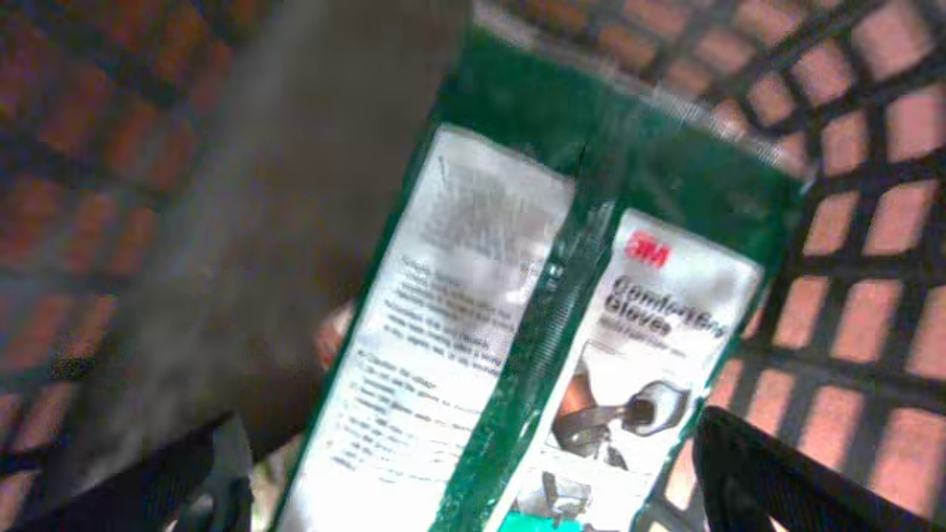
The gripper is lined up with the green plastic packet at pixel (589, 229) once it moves 4 cm to the right and 1 cm up.
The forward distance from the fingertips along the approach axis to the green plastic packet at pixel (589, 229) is 8 cm.
